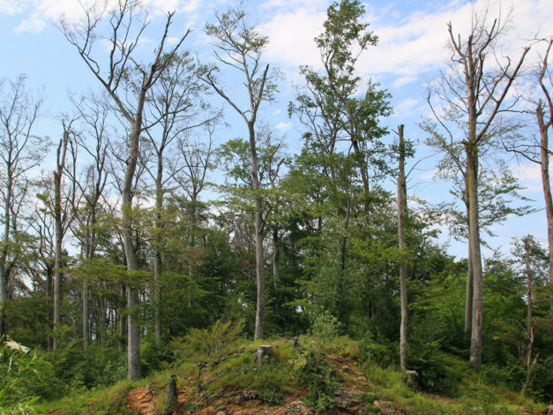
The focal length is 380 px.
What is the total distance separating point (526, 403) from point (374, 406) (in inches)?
160

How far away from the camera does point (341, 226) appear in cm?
1485

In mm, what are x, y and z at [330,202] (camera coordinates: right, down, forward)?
(2286, -206, 16520)

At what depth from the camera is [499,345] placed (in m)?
12.1

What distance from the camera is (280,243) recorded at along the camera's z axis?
844 inches

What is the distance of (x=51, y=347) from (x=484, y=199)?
24246 mm

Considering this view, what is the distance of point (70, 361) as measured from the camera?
42.4 ft

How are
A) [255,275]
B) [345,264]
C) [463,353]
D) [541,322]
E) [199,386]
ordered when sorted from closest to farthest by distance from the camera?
[199,386] < [541,322] < [463,353] < [345,264] < [255,275]

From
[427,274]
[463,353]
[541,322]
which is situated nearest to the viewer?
[541,322]

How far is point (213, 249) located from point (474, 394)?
1454 centimetres

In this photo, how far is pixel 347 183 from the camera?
57.8 ft

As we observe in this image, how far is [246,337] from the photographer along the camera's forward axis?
1513cm

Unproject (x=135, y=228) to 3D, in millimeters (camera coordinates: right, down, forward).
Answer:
(-4118, 605, 11020)

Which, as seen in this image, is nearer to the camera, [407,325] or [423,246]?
[407,325]

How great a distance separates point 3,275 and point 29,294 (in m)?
10.3

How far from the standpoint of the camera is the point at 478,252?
477 inches

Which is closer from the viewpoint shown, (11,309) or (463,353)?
(463,353)

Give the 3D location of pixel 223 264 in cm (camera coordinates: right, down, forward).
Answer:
(-295, 316, 2122)

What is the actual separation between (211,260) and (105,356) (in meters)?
8.02

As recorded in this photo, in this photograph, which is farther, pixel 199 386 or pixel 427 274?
pixel 427 274

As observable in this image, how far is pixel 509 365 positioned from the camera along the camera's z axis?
1095 cm

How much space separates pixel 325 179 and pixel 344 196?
1376 mm

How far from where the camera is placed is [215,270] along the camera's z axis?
21015 mm
